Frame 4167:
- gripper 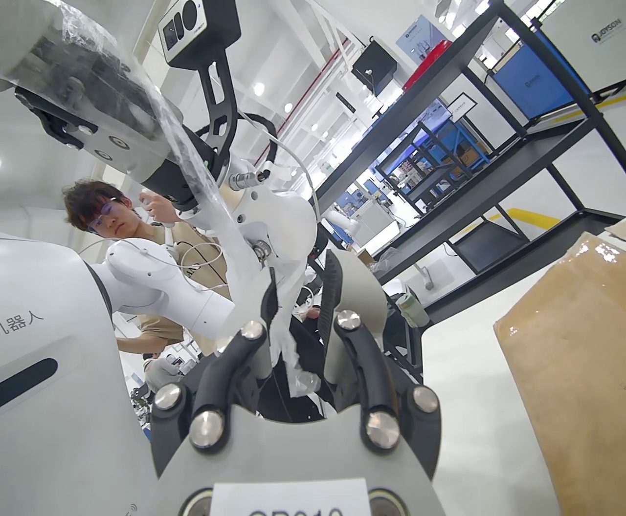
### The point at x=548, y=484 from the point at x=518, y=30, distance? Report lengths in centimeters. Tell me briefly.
Approximately 78.3cm.

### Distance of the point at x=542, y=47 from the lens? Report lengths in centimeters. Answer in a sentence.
The point at x=542, y=47 sits about 42.1cm away.

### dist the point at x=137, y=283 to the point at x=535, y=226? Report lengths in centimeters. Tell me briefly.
About 211.9cm.

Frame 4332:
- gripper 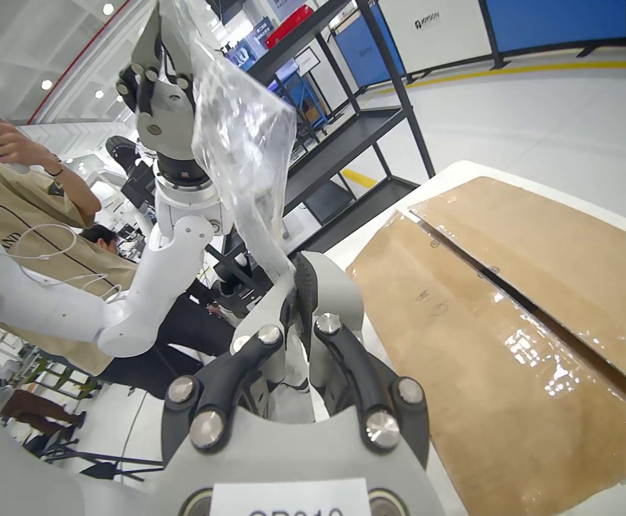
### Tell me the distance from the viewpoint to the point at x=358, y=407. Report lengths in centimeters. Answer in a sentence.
Its depth is about 6.9cm.

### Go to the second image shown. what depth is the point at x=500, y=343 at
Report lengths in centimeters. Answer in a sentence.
The camera is 18.8cm from the point at x=500, y=343.

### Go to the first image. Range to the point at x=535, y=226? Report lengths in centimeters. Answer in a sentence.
The point at x=535, y=226 sits about 147.7cm away.

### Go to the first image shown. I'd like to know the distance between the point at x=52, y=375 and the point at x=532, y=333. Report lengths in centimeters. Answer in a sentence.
It comes to 48.2cm.

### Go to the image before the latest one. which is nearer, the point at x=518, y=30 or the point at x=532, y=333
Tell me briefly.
The point at x=532, y=333, I think.

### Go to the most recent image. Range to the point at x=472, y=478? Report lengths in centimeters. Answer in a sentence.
It's roughly 15.5cm from the lens.

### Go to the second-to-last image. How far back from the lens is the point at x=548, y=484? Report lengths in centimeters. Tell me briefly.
Depth: 21.5cm.

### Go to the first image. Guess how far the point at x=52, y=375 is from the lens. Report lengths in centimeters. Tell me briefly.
Around 24.1cm.

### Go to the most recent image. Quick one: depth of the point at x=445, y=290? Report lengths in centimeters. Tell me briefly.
24.3cm, roughly.

